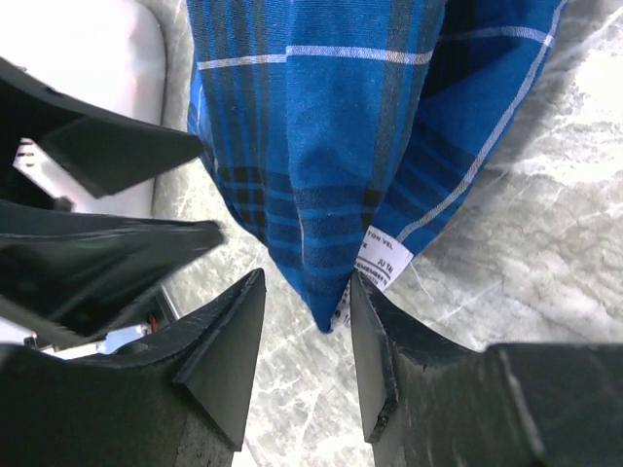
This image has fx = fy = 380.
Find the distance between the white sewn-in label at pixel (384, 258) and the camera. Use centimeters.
~16.3 centimetres.
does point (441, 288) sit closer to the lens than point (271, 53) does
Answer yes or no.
No.
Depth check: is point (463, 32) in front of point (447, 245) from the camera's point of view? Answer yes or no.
Yes.
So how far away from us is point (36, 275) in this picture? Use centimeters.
~15.9 centimetres.
